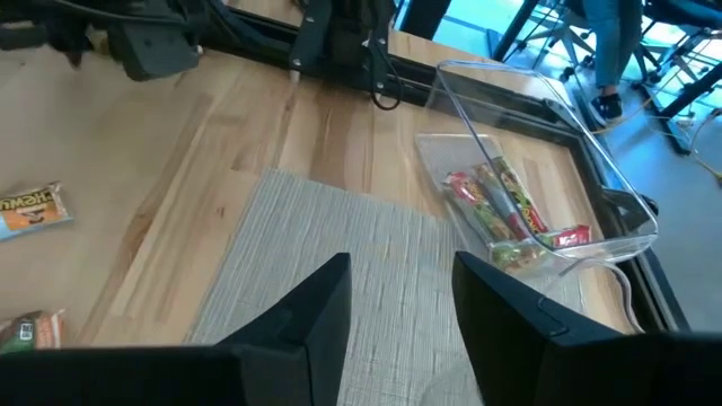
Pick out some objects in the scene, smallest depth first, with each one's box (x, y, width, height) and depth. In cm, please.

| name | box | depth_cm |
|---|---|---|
| orange snack packet | [0, 183, 71, 57] | 27.0 |
| gray woven placemat | [187, 171, 281, 235] | 31.0 |
| green snack packet | [491, 239, 55, 34] | 34.9 |
| green snack packet | [444, 171, 69, 71] | 40.2 |
| clear plastic bin | [416, 61, 242, 219] | 46.4 |
| office chair | [519, 0, 76, 81] | 259.6 |

